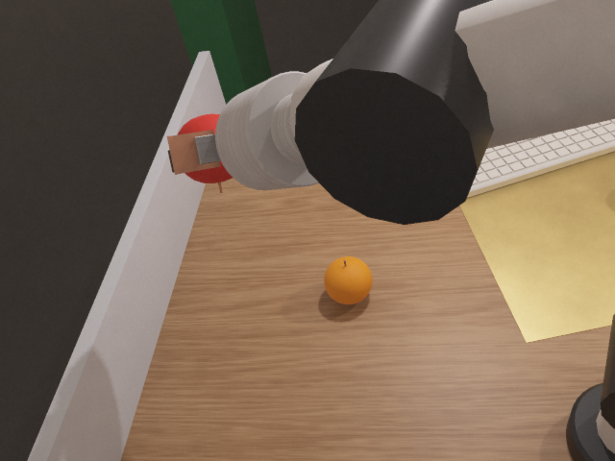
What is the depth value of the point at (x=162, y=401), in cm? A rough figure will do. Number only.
71

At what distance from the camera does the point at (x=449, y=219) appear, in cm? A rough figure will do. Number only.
85

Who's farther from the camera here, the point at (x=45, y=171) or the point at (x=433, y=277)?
point at (x=45, y=171)

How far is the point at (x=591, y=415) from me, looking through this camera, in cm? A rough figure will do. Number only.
58

